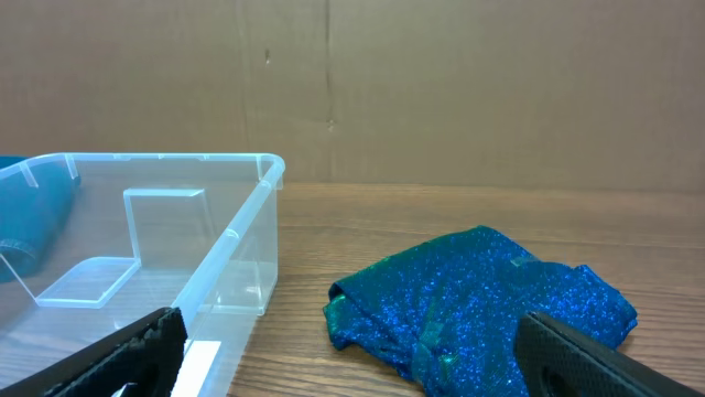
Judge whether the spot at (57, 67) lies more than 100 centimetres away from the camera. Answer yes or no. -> No
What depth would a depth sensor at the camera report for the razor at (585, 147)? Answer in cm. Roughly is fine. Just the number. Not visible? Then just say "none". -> none
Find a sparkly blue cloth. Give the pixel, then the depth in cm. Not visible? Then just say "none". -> (485, 303), 31 centimetres
